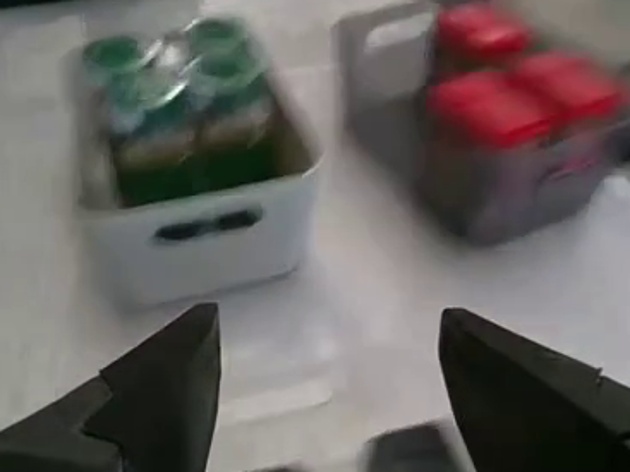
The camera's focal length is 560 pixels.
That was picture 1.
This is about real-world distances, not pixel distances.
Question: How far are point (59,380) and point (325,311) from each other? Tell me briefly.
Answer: The distance separating point (59,380) and point (325,311) is roughly 15.4 cm.

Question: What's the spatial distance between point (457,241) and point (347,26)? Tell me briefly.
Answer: distance from point (457,241) to point (347,26) is roughly 19.4 cm

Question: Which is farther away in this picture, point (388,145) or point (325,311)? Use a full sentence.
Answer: Of point (388,145) and point (325,311), the one sitting further away is point (388,145).

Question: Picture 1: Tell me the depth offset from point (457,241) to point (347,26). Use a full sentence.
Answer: Point (347,26) is farther from the camera than point (457,241) by 6.3 cm.

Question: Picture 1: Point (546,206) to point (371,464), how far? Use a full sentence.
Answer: The real-world distance between point (546,206) and point (371,464) is approximately 24.0 cm.

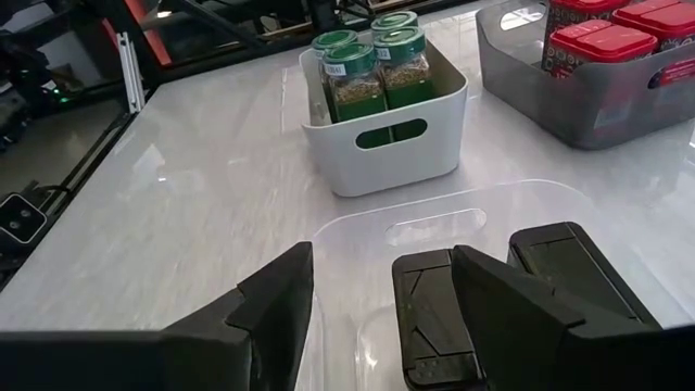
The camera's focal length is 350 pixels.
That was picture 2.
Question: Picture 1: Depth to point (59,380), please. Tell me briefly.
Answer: The range from the camera to point (59,380) is 29.2 cm.

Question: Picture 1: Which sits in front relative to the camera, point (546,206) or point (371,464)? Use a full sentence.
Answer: Comparing point (546,206) and point (371,464), the smaller distance from the camera belongs to point (371,464).

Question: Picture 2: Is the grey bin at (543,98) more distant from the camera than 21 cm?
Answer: Yes.

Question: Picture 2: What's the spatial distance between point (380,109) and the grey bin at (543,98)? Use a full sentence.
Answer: Between point (380,109) and the grey bin at (543,98), the distance is 15.5 cm.

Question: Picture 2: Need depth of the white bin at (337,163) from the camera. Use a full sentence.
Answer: Judging by eye, the white bin at (337,163) is 30.2 cm from the camera.

